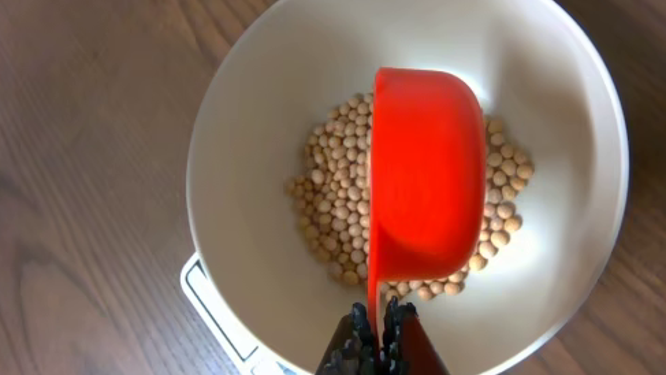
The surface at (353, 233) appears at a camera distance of 8.7 inches.
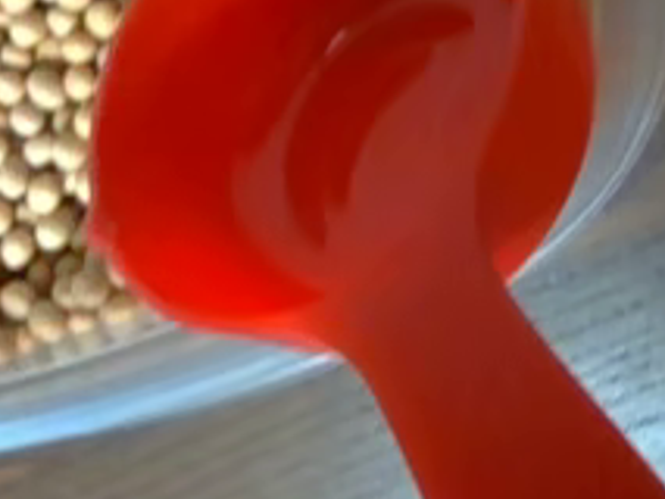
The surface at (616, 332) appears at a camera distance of 8.0 inches.
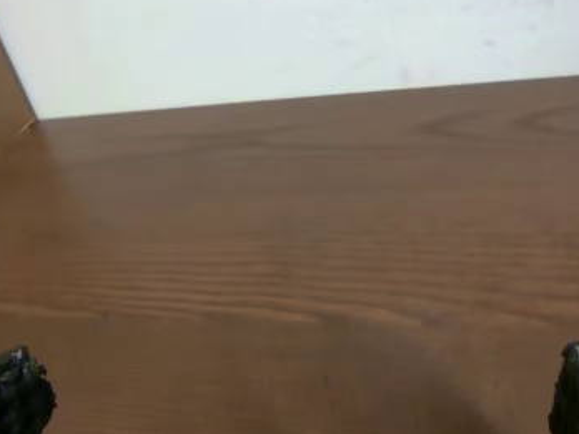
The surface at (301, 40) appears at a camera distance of 23.2 inches.
